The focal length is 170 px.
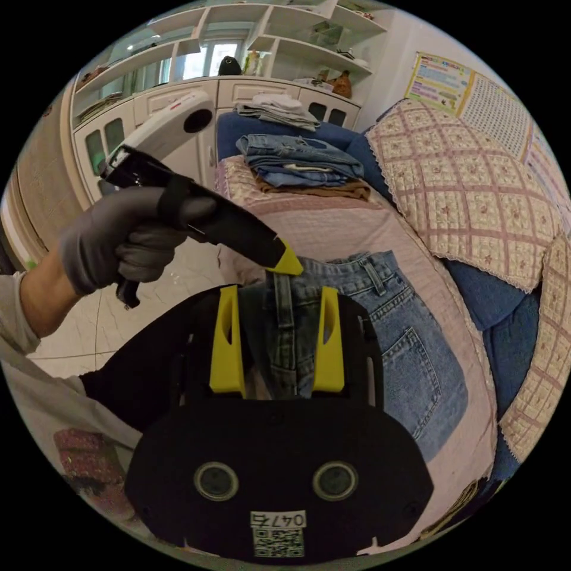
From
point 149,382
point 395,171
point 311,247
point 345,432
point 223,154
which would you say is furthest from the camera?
point 223,154

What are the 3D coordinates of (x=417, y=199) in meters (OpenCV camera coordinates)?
(0.506, -0.342, 0.465)

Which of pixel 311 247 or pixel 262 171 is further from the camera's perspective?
pixel 262 171

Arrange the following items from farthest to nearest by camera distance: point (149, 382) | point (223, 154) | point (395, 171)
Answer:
1. point (223, 154)
2. point (395, 171)
3. point (149, 382)

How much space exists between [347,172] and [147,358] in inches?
30.79

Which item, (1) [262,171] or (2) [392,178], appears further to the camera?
(2) [392,178]

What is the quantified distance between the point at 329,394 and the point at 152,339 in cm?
29.5

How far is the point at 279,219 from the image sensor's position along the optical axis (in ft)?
1.336

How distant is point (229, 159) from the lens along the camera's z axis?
2.011 feet

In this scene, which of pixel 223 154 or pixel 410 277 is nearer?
pixel 410 277

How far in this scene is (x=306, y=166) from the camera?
0.470 metres

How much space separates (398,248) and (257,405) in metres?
0.545

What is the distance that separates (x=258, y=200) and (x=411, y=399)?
23.78 inches

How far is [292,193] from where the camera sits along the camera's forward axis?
1.601ft

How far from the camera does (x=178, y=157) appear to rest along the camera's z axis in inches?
30.45

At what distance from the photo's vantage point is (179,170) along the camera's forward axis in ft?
2.814

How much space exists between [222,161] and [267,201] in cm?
46.8

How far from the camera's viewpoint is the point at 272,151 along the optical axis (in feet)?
1.348

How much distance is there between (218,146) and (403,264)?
93.0cm

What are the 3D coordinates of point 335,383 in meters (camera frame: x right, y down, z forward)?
(0.020, 0.039, 0.060)

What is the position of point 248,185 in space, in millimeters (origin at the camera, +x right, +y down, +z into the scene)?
(-128, -352, 496)

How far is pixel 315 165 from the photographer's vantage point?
0.473 meters

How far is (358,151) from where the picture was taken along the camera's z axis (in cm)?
63.2
